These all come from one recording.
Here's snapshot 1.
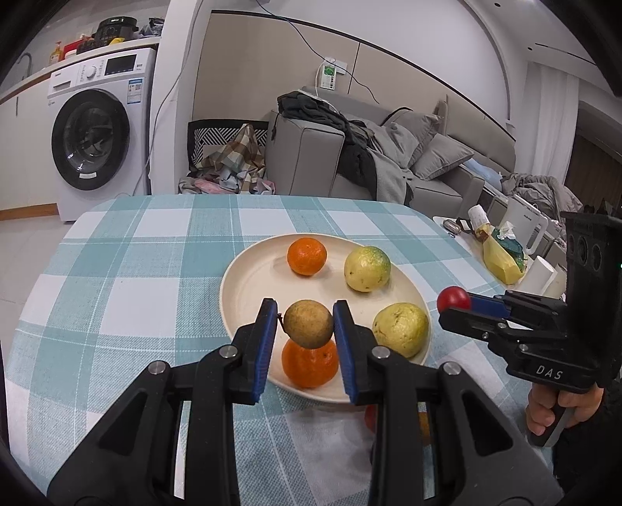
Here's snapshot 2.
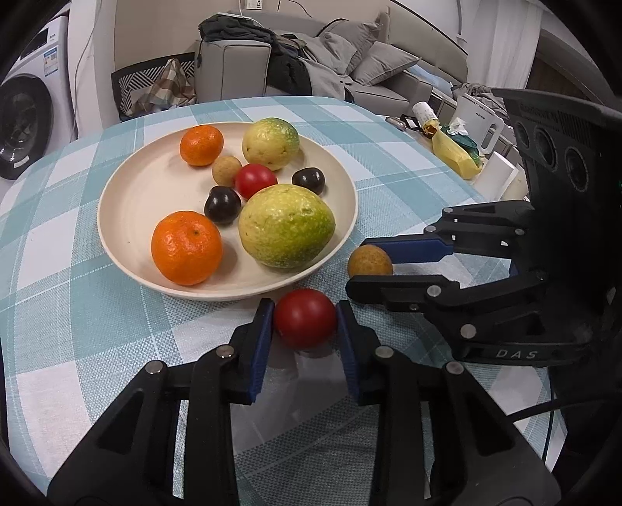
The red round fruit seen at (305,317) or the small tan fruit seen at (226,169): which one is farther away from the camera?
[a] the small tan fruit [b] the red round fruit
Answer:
a
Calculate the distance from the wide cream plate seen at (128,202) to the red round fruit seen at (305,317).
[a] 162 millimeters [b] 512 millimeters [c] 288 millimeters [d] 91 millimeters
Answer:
a
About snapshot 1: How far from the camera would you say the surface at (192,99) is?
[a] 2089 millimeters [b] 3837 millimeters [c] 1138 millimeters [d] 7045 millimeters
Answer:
c
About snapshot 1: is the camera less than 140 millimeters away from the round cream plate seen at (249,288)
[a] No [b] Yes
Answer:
a
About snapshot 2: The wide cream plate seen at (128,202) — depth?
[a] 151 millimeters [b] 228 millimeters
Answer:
a
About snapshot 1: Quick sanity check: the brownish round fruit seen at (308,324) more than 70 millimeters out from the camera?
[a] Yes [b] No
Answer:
a
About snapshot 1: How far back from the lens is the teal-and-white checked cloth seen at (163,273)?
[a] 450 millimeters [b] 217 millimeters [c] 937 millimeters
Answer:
b
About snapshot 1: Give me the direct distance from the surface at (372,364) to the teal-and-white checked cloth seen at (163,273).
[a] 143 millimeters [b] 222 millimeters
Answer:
b
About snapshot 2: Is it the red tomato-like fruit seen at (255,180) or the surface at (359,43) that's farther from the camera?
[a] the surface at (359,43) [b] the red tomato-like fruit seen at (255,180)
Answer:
a
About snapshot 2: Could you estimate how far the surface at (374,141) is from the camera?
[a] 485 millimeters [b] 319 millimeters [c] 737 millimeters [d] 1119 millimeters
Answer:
b
